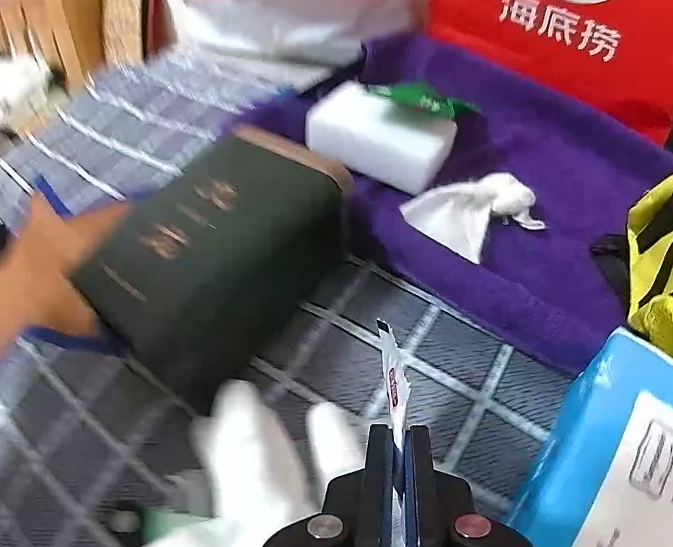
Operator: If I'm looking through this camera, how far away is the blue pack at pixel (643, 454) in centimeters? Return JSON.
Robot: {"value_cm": 12}
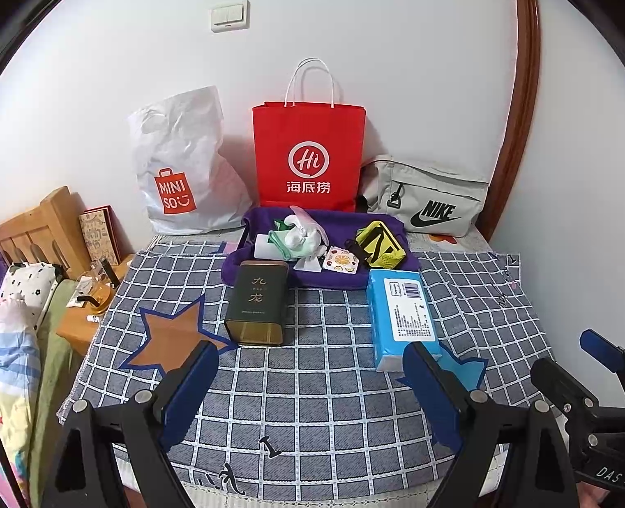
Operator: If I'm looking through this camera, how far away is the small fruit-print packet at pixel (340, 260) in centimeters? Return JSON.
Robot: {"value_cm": 48}
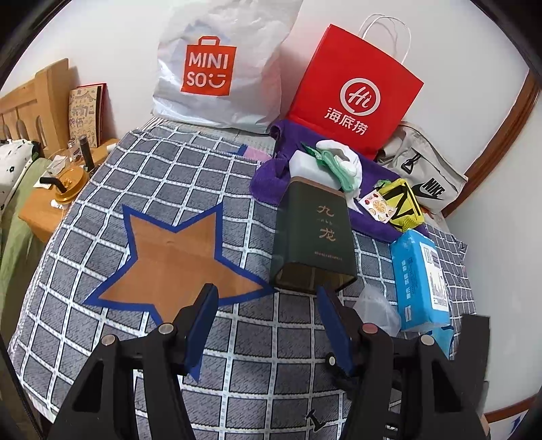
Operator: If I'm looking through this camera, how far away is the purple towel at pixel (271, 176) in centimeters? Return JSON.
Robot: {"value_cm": 26}
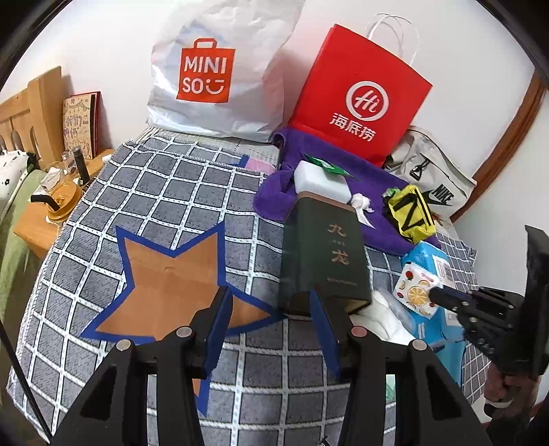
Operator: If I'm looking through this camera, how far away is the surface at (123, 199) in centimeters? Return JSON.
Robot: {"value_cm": 22}
